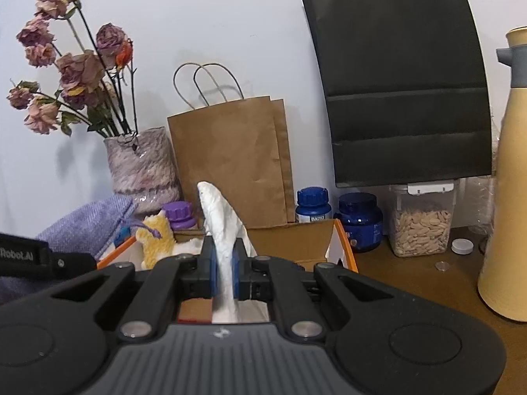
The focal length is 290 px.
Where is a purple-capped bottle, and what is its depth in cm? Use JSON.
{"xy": [179, 217], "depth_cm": 48.7}
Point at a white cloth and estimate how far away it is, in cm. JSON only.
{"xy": [222, 224], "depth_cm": 13.6}
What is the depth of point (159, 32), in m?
0.55
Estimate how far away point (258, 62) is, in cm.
49.3
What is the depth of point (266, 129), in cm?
45.3
